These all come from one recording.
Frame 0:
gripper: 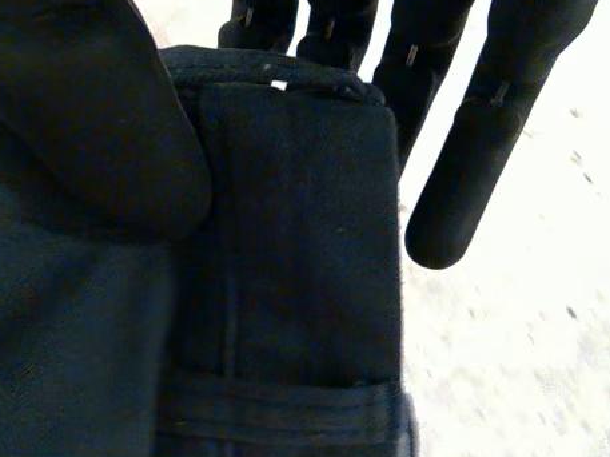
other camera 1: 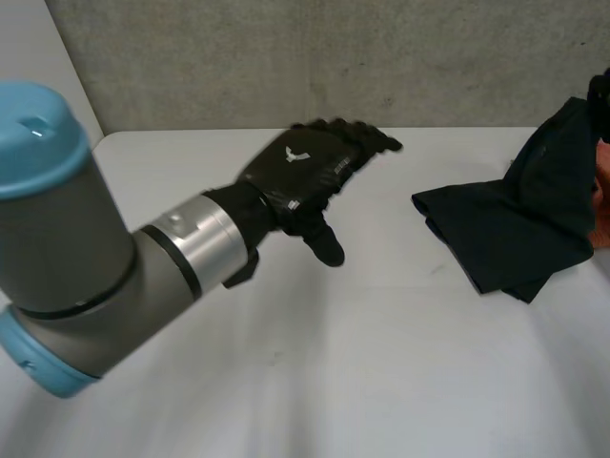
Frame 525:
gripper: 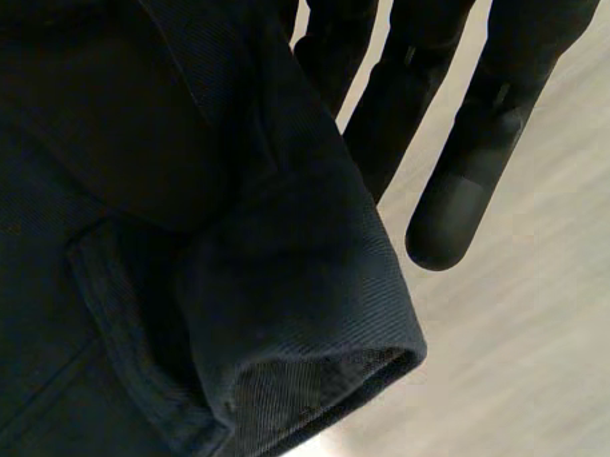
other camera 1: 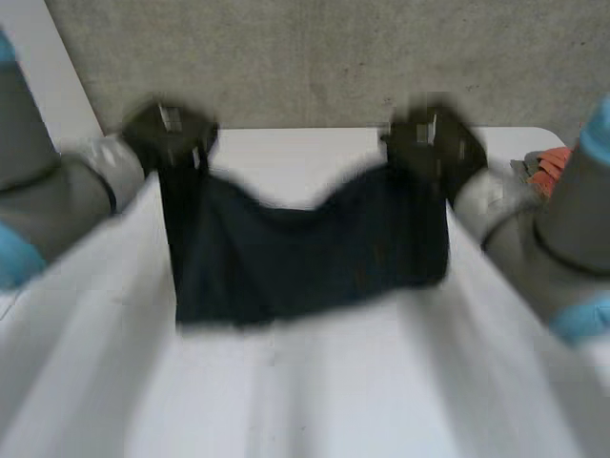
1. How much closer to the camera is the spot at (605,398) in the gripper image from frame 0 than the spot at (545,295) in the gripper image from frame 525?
12.5 cm
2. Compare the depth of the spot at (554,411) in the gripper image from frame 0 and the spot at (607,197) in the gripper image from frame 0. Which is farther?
the spot at (607,197) in the gripper image from frame 0
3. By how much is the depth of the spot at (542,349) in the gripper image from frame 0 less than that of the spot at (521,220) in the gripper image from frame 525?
12.9 cm
